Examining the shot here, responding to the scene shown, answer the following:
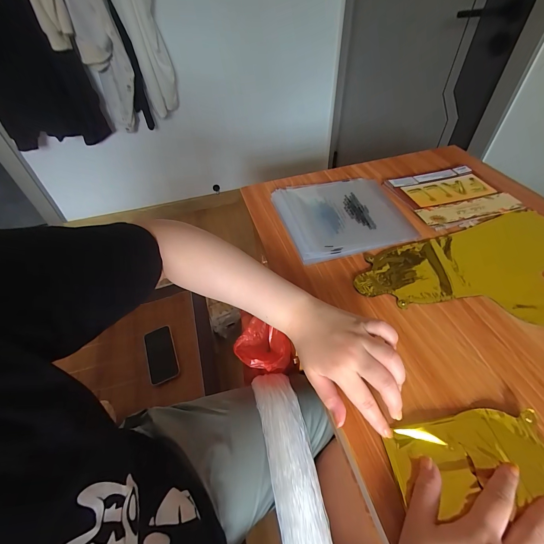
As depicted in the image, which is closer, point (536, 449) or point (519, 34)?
point (536, 449)

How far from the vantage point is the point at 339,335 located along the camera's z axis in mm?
310

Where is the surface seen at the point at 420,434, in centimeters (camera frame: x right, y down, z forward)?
(15.1, 16.5, 29.2)

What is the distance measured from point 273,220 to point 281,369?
30.8cm

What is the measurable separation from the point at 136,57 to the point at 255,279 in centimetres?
130.7

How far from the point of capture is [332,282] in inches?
17.36

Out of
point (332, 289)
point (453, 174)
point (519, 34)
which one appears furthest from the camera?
point (519, 34)

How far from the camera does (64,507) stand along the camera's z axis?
0.729 ft

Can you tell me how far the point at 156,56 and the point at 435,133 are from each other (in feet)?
4.566

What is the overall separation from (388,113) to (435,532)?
167.4 centimetres

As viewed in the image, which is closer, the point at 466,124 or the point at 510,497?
the point at 510,497

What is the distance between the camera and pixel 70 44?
101.0cm

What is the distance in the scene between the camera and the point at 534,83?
0.689 m

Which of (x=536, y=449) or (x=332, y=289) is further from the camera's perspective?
(x=332, y=289)

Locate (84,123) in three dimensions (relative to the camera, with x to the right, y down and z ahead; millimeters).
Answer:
(-802, -637, 1233)

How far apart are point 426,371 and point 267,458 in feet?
0.969

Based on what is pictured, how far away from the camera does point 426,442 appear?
0.285m

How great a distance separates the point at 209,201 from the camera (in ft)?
6.289

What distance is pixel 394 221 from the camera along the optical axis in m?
0.521

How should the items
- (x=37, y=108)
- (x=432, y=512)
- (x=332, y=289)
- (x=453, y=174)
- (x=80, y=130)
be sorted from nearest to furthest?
(x=432, y=512) → (x=332, y=289) → (x=453, y=174) → (x=37, y=108) → (x=80, y=130)

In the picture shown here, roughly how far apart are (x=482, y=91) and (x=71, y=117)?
147.0 cm

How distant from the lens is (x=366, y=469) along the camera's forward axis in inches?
10.93

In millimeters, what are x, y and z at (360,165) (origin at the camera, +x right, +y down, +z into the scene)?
(201, -243, 656)
